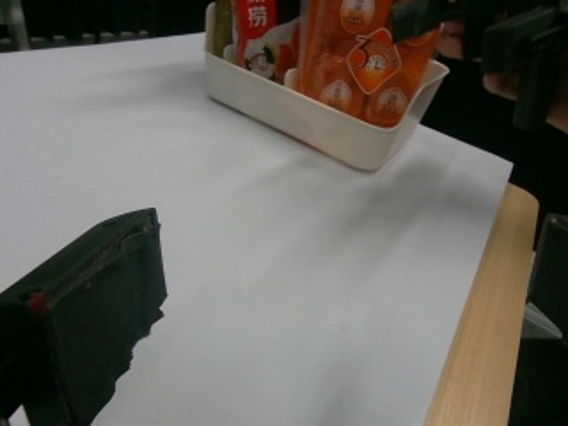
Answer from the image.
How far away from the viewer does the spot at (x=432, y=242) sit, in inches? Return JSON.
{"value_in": 11.9}

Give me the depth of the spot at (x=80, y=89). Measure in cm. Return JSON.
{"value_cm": 39.1}

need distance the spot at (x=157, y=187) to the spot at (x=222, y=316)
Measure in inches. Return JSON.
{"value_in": 4.9}

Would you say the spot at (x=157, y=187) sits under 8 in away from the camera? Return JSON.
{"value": false}

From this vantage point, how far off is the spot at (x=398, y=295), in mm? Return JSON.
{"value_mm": 250}

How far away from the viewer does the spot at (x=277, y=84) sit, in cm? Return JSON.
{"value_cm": 36.6}

